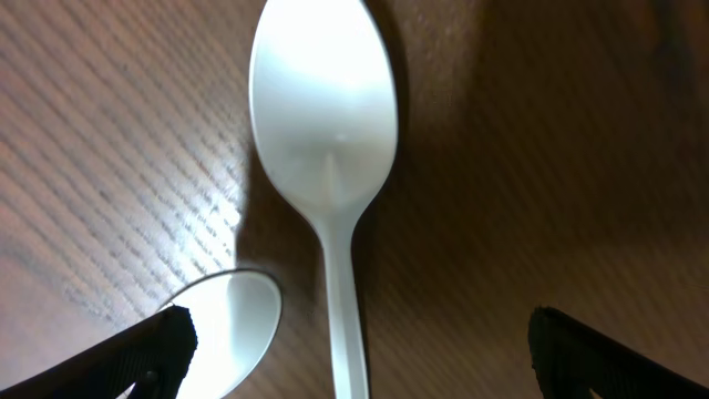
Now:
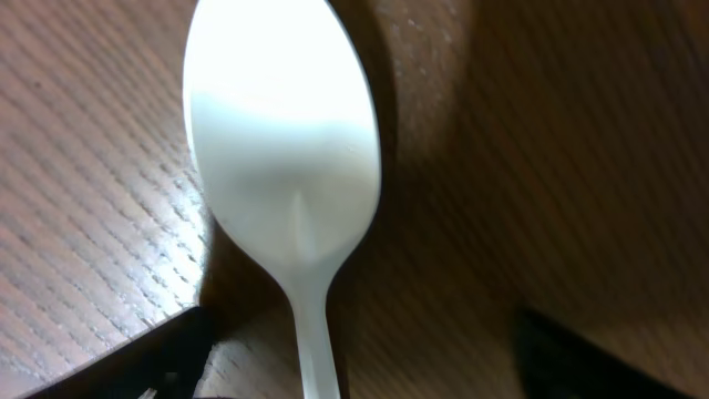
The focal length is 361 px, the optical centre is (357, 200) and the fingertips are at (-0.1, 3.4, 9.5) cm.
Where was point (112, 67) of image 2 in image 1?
[185, 53]
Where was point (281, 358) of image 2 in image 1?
[311, 298]
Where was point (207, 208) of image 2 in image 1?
[253, 169]
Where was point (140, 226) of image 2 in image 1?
[197, 184]
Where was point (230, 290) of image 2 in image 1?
[270, 239]
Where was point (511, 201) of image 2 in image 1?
[500, 162]
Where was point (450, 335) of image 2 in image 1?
[453, 278]
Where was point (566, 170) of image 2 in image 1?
[543, 137]
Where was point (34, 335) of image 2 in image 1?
[105, 278]
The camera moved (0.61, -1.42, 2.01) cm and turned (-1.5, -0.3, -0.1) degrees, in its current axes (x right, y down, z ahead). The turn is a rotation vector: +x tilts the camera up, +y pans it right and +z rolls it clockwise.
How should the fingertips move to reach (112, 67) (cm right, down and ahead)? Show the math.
Match in image 1: (185, 53)
Lens distortion: small
Without the rotation = (185, 53) rotated by (1.5, 0.3, 0.1) degrees = (186, 42)
Disparity in x = 186 - 112 = 74 px
Pixels from centre = 186 - 357 = -171 px
Depth = (focal length * move right - pixels from centre * move ahead) / disparity = (361 * 0.61 - (-171) * 2.01) / 74 = (220.21 - (-343.71)) / 74 = 563.92 / 74 = 7.6 cm
Right of the camera = (x - centre x) * depth / focal length = (112 - 357) * 7.6 / 361 = -5.2 cm
Down from the camera = (y - centre y) * depth / focal length = (67 - 200) * 7.6 / 361 = -2.8 cm
From the fingertips = (right, down, depth) - fingertips = (-5.2, -2.8, 7.6) - (-0.1, 3.4, 9.5) = (-5.1, -6.2, -1.9) cm
Would closing now pinch that exact spot? no
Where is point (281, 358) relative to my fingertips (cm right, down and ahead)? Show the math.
Match in image 1: (311, 298)
Lens distortion: small
Without the rotation = (311, 298) rotated by (1.5, 0.3, 0.1) degrees = (313, 288)
Disparity in y = 288 - 358 = -70 px
Pixels from centre = 288 - 200 = 88 px
Depth = (focal length * move down - pixels from centre * move ahead) / disparity = (361 * (-1.42) - 88 * 2.01) / (-70) = (-512.62 - 176.88) / (-70) = -689.5 / (-70) = 9.8 cm
Right of the camera = (x - centre x) * depth / focal length = (281 - 357) * 9.8 / 361 = -2.1 cm
Down from the camera = (y - centre y) * depth / focal length = (358 - 200) * 9.8 / 361 = 4.3 cm
From the fingertips = (right, down, depth) - fingertips = (-2.1, 4.3, 9.8) - (-0.1, 3.4, 9.5) = (-2.0, 0.9, 0.3) cm
Would closing now pinch that exact spot? maybe
